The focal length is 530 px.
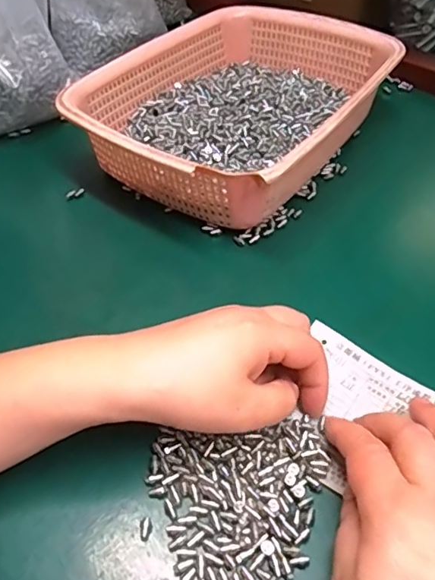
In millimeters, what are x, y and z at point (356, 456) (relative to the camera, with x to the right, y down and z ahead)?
(67, 81, 256)

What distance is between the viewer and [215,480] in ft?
0.933

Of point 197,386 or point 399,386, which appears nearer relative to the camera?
point 197,386

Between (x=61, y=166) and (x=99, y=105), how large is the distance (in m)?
0.091

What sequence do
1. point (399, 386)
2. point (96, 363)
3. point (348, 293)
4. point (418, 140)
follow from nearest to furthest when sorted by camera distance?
point (96, 363)
point (399, 386)
point (348, 293)
point (418, 140)

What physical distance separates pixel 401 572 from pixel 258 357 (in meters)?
0.111

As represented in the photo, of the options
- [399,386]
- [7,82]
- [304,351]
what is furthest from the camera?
[7,82]

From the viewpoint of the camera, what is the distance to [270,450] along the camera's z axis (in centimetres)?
29.2

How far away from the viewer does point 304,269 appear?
40.5 centimetres

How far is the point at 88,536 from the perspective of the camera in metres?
0.270

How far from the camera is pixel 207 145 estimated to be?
45.5 cm

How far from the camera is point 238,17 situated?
56.6cm

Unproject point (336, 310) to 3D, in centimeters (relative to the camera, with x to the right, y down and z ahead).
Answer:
(8.7, 1.5, 38.2)

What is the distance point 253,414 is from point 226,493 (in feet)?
0.155

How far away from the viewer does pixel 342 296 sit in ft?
1.277

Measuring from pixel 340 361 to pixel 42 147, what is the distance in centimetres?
37.2

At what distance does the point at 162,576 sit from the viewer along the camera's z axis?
256 millimetres

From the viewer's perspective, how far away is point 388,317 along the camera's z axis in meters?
0.380

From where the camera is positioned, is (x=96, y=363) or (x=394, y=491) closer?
(x=394, y=491)

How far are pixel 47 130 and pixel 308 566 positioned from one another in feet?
1.488

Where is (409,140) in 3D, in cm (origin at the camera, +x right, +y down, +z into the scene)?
(19.5, -15.1, 53.0)

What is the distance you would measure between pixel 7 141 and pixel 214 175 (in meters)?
0.268

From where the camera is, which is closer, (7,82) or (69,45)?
(7,82)
